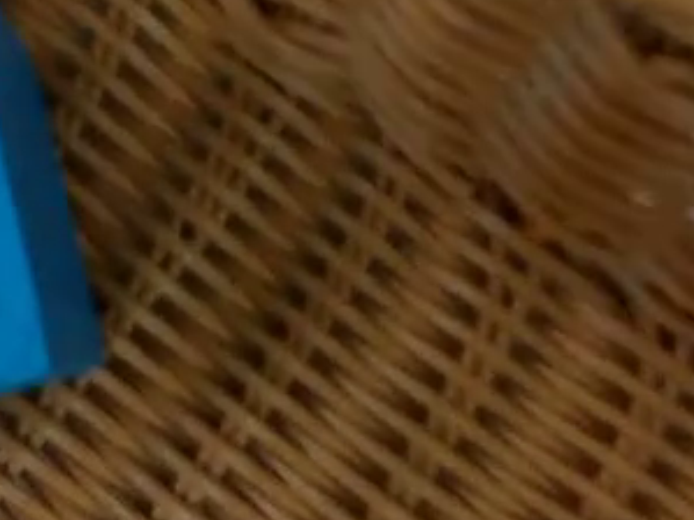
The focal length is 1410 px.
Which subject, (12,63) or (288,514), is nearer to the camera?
(12,63)

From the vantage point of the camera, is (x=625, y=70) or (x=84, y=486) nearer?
(x=625, y=70)

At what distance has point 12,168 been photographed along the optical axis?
0.16 m

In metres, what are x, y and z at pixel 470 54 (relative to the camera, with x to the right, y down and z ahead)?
(0.016, -0.027, 0.190)

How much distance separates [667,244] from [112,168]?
0.08 metres

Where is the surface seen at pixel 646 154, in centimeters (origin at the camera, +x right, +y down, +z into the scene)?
(3.8, -1.3, 18.7)

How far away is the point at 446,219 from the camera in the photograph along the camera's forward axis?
211mm

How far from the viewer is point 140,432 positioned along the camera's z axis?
0.674 feet

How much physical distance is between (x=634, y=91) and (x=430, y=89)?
3.2 centimetres

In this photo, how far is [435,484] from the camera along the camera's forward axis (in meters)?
0.21

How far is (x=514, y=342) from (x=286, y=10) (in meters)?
0.06

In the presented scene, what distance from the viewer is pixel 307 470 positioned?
0.21 metres

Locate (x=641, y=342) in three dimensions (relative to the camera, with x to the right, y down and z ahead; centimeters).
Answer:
(4.2, 1.2, 20.9)

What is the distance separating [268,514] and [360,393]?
0.02m

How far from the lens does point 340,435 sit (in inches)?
8.14

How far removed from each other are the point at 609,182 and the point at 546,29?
27 millimetres

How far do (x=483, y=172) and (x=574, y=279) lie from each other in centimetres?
2.0

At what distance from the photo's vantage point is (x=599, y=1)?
169mm

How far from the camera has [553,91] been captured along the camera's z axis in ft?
0.61

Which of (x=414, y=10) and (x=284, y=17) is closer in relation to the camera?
(x=414, y=10)

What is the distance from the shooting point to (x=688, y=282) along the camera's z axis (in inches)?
7.91
